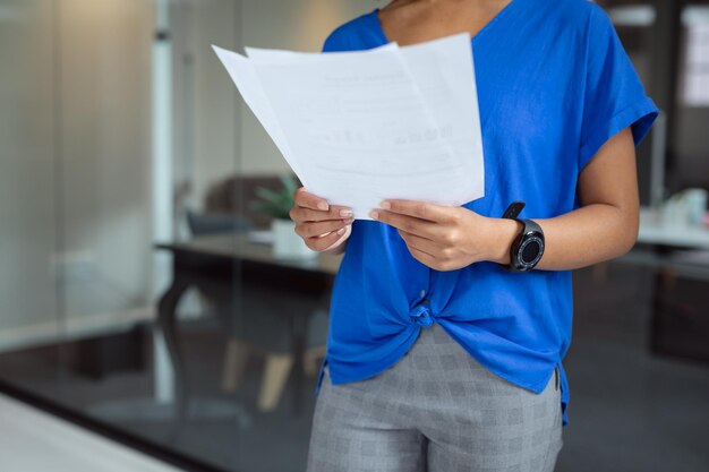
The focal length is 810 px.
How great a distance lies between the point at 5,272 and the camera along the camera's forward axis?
11.4 feet

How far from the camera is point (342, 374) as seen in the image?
118 cm

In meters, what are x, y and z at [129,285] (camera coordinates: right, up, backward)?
(-0.81, -0.18, -2.91)

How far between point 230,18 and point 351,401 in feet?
5.13

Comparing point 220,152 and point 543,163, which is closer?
point 543,163

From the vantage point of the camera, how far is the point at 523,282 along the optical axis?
1072 millimetres

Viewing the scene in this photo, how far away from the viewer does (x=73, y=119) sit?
3.07m

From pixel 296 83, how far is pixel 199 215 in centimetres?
178

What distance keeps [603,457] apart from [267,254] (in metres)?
1.08

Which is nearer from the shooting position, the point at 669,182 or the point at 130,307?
the point at 669,182

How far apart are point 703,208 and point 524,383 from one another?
3.18 feet

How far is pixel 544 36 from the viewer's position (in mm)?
1053

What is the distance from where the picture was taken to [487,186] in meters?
1.05

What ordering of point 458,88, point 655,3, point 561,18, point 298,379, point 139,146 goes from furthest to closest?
point 139,146
point 298,379
point 655,3
point 561,18
point 458,88

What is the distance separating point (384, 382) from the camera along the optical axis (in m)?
1.12

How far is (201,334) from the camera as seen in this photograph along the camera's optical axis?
2.60 m

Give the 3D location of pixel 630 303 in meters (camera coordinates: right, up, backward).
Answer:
(0.62, -0.15, -1.83)

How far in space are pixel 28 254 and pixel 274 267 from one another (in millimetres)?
1480

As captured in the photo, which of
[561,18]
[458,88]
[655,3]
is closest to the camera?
[458,88]

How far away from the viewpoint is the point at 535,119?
3.41 ft

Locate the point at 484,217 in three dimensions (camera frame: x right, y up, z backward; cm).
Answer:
(15, 2, -97)

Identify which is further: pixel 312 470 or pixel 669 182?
pixel 669 182

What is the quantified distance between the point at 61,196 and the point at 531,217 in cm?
252
